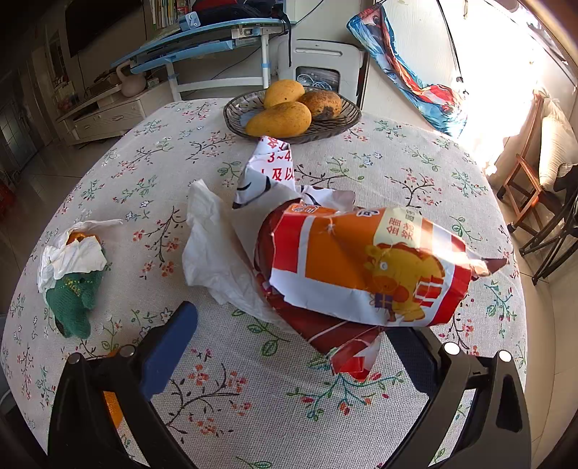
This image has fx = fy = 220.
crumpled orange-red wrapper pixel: x=365, y=267
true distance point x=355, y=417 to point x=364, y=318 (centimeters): 5
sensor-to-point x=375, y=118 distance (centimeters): 23
